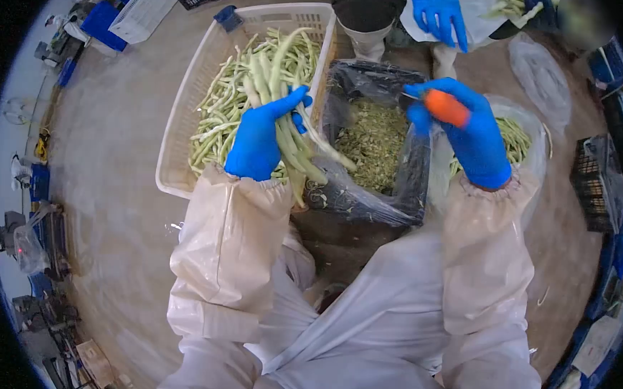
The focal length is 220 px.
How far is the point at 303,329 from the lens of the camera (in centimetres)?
35.7

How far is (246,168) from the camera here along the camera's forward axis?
0.23m

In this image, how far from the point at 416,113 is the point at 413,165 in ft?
1.27

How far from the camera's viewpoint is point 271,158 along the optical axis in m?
0.26

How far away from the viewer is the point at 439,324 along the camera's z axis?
272mm

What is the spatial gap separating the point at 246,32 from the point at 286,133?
0.58 metres

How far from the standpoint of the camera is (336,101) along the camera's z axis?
1.815 ft

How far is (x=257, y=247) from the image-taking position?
0.25 m

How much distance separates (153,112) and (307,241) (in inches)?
52.89

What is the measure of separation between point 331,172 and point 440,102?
1.157 ft

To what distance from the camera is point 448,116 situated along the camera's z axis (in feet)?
0.55

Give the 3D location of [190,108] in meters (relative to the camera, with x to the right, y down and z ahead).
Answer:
(-0.351, -0.246, 0.530)

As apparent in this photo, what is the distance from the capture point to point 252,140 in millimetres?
234

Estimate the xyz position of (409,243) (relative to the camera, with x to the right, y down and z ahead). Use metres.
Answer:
(0.188, 0.095, 0.390)

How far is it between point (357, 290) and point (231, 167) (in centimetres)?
30.6

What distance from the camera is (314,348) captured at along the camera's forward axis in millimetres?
319

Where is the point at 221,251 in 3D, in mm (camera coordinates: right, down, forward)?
(-102, 64, 227)

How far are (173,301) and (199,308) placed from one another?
1.45 inches
